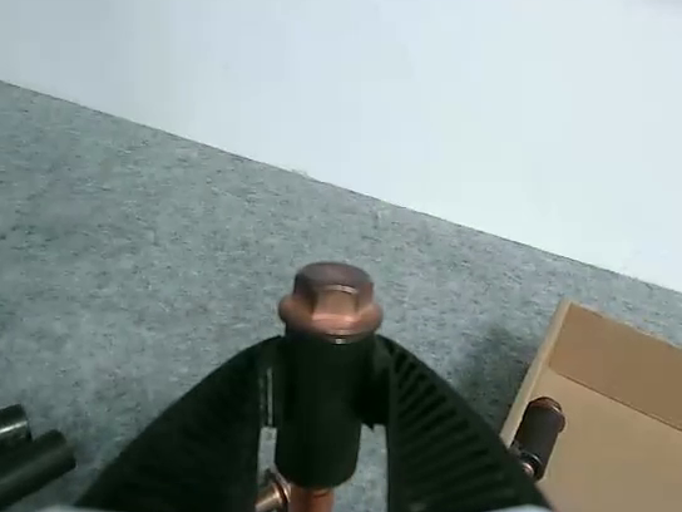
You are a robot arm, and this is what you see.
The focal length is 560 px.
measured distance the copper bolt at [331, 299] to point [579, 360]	26 cm.
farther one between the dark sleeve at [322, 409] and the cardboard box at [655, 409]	The cardboard box.
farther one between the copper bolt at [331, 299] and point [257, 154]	Point [257, 154].
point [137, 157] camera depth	48 cm.
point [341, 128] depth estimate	47 cm.
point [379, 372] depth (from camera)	11 cm.
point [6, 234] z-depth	36 cm.
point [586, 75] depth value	39 cm.
